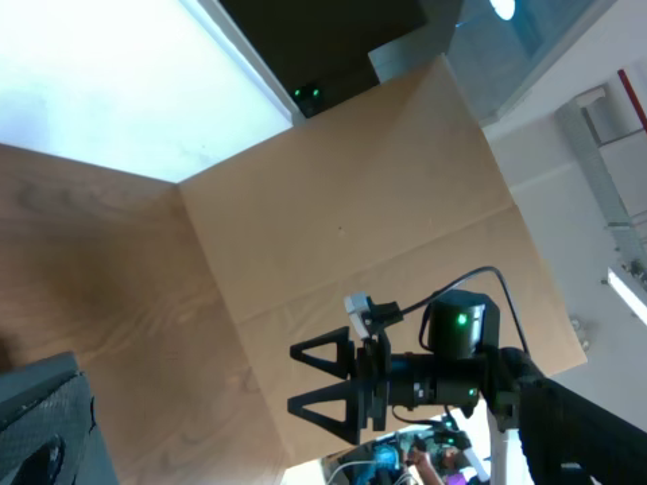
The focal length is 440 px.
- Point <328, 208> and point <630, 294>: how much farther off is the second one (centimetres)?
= 189
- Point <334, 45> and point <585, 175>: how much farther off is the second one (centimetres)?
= 248
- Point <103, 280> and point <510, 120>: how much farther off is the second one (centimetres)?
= 250
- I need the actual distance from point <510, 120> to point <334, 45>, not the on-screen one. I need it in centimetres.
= 268
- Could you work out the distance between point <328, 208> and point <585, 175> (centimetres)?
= 310
